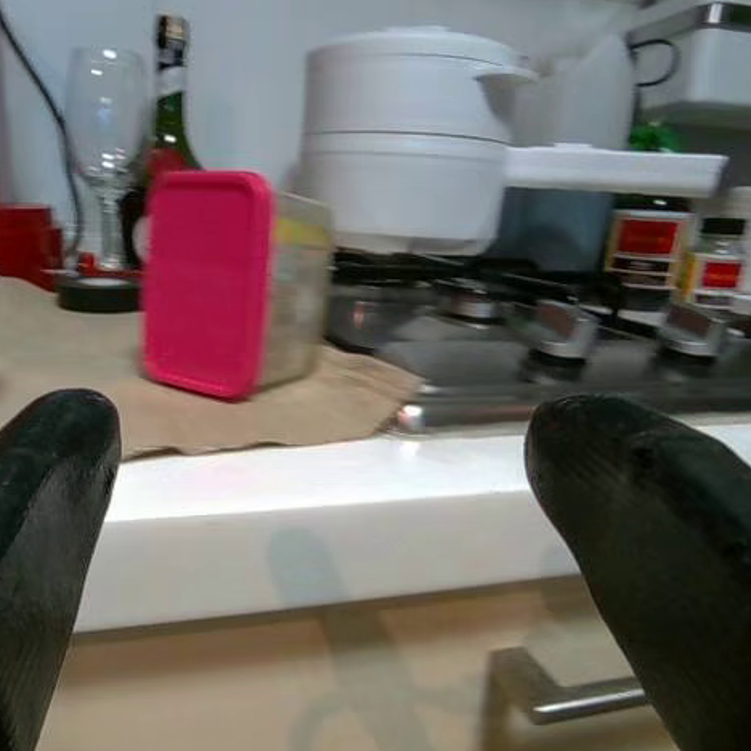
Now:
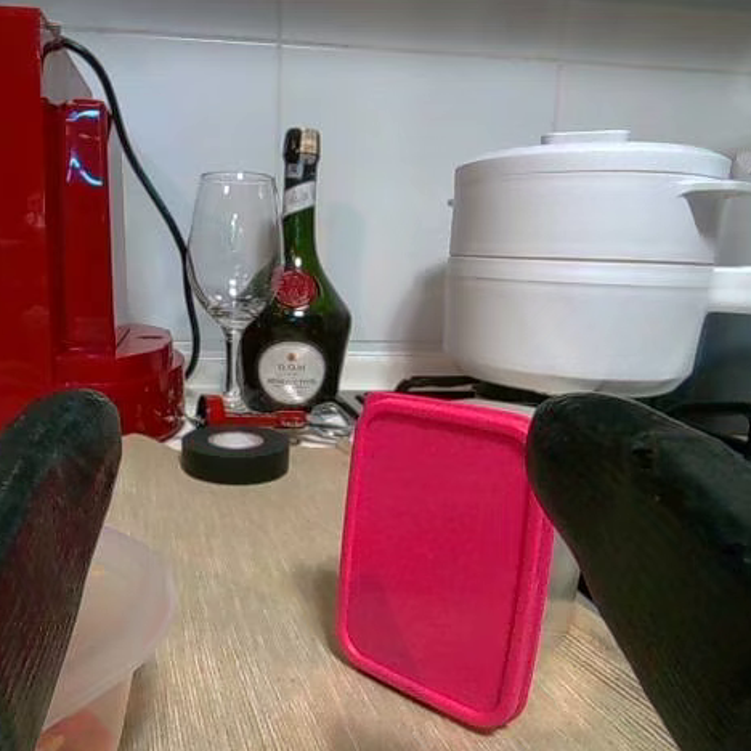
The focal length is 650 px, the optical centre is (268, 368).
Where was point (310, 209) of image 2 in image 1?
[180, 93]
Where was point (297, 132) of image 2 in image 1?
[166, 19]
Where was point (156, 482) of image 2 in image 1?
[32, 310]
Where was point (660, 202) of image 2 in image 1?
[458, 84]
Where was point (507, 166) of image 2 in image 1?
[344, 50]
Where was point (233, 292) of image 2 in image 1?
[107, 165]
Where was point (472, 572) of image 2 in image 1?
[221, 289]
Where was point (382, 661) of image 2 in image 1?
[171, 370]
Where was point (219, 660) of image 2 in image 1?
[54, 380]
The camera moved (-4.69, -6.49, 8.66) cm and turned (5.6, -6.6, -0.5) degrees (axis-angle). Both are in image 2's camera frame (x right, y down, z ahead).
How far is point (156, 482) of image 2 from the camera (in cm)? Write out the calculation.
Same point in image 1: (32, 310)
Lens distortion: small
With the camera's turn undone = (32, 310) rotated by (-5.6, 6.6, 0.5) degrees = (115, 373)
Disparity in y = 373 − 482 = -109 px
Pixels from centre = 373 − 368 = 5 px
Depth = (focal length × move down − pixels from centre × move ahead) ÷ disparity = (650 × (-6.49) − 5 × 8.66) ÷ (-109) = (-4218.5 − 43.3) ÷ (-109) = -4261.8 ÷ (-109) = 39.1 cm
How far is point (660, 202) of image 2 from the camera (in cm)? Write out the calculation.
Same point in image 1: (458, 84)
Lens distortion: small
With the camera's turn undone = (458, 84) rotated by (-5.6, 6.6, 0.5) degrees = (536, 149)
Disparity in x = 536 − 660 = -124 px
Pixels from centre = 536 − 268 = 268 px
Depth = (focal length × move right − pixels from centre × move ahead) ÷ disparity = (650 × (-4.69) − 268 × 8.66) ÷ (-124) = (-3048.5 − 2320.88) ÷ (-124) = -5369.38 ÷ (-124) = 43.3 cm
